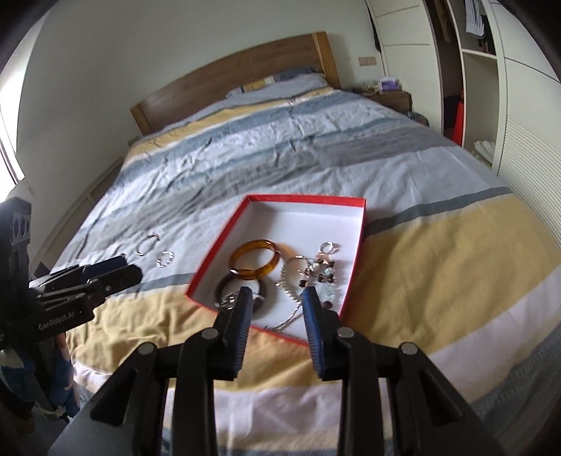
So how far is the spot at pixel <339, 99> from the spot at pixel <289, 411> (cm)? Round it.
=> Approximately 118 cm.
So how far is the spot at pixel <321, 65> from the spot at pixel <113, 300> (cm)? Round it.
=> Approximately 196 cm.
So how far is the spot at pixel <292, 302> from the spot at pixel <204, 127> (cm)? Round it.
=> Approximately 136 cm.
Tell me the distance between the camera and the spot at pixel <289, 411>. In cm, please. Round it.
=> Approximately 15 cm.
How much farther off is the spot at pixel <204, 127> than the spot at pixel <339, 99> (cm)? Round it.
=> Approximately 34 cm.
